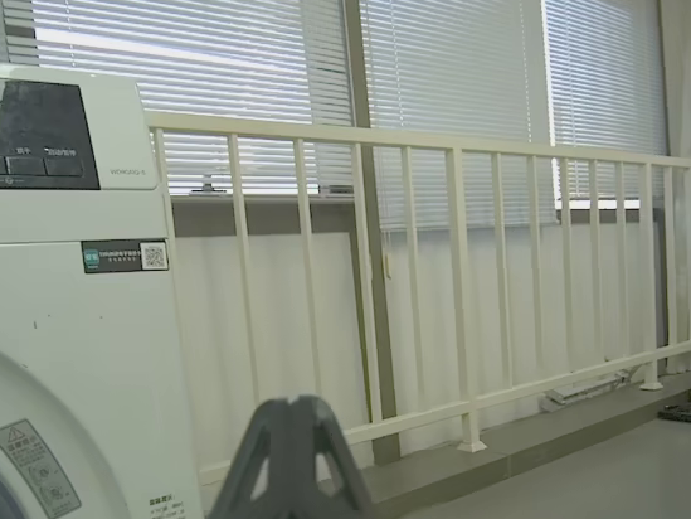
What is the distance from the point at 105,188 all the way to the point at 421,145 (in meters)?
1.26

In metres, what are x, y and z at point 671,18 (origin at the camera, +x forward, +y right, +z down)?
(2.953, 1.460, -1.079)

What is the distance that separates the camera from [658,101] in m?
2.89

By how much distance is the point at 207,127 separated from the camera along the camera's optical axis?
1.33m

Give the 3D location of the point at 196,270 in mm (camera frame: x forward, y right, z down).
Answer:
(1413, -343, 29)

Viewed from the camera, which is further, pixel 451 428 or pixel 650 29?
pixel 650 29

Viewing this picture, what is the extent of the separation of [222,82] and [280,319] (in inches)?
23.55

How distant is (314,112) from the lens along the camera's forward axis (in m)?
1.70

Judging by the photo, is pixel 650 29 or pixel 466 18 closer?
pixel 466 18

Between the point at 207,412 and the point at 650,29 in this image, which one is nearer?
the point at 207,412

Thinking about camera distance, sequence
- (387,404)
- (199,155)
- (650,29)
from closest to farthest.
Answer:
(199,155), (387,404), (650,29)

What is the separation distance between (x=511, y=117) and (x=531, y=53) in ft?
0.93

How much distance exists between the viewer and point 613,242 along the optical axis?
2.30 metres

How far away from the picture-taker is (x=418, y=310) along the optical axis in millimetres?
1743

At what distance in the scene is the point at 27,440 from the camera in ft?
1.35

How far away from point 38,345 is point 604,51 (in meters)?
2.71

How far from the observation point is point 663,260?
2.51 meters

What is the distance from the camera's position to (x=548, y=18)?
2.42 metres

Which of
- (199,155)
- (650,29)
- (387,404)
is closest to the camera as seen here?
(199,155)

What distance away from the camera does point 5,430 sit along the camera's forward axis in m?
0.40

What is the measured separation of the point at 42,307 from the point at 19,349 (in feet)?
0.10

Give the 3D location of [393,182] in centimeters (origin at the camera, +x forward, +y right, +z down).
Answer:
(168.7, 12.2, -19.9)

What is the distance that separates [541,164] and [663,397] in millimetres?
967
